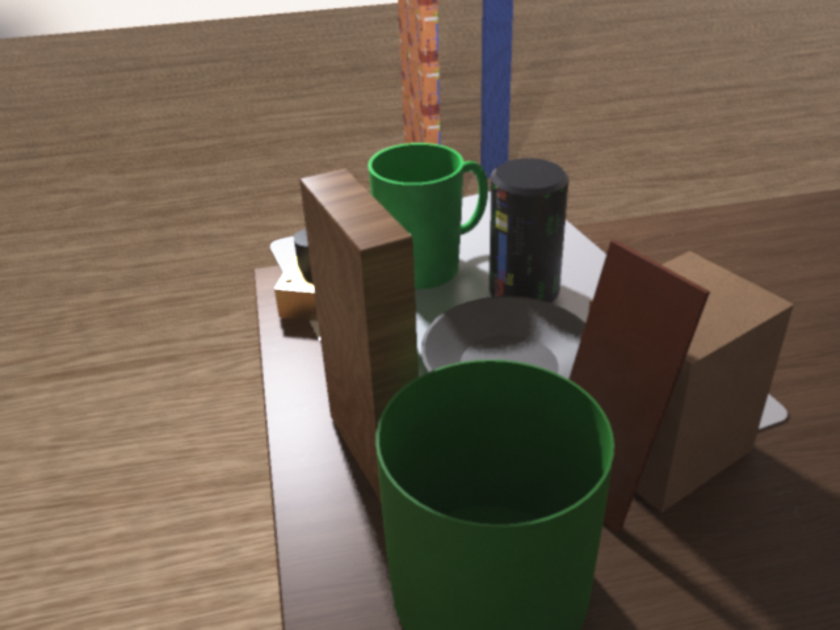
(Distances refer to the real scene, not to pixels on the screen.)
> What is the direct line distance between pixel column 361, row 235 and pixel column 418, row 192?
26.4 cm
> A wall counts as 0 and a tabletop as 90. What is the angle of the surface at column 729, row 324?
90°
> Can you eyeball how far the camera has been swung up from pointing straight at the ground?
54°
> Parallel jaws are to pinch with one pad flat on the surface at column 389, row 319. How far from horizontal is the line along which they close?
0°
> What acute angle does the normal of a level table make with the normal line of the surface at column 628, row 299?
75°
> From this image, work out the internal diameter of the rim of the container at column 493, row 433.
12.2 cm
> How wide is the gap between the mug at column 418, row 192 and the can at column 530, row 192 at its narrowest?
3.2 cm
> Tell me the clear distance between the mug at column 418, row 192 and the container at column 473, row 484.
26.5 cm
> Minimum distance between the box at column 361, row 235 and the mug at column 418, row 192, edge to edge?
15.9 cm
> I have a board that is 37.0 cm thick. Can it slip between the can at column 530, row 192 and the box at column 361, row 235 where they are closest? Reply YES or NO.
NO
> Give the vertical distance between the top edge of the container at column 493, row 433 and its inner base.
12.5 cm
